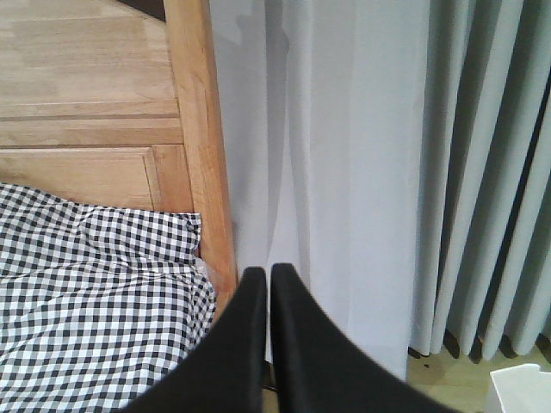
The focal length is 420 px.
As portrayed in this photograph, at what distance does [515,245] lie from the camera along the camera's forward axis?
3.383ft

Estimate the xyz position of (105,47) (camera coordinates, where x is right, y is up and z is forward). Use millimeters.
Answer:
(-277, 243, 741)

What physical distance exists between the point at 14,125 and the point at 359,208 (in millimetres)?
710

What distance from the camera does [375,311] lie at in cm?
99.5

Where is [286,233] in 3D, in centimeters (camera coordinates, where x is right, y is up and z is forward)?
(4.6, -10.3, 96.3)

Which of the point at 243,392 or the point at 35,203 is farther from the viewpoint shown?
the point at 35,203

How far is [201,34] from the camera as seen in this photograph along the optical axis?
713mm

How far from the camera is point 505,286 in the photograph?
1085mm

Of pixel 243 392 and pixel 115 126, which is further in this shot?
pixel 115 126

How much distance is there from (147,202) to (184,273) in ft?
0.56

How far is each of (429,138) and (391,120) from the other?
0.16 meters

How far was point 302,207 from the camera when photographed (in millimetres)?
899

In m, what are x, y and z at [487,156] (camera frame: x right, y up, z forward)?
(0.521, 0.076, 1.013)

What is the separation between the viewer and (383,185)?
89.7cm

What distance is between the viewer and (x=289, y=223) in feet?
3.12

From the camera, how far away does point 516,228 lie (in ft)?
3.33

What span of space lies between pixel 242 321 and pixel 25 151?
2.933ft

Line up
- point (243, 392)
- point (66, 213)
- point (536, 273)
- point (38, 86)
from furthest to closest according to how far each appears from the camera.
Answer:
point (536, 273)
point (66, 213)
point (38, 86)
point (243, 392)

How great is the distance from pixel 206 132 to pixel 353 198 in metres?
0.35

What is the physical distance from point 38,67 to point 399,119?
0.68 m

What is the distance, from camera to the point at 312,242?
0.91 meters

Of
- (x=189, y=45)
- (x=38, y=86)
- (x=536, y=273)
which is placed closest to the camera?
(x=189, y=45)
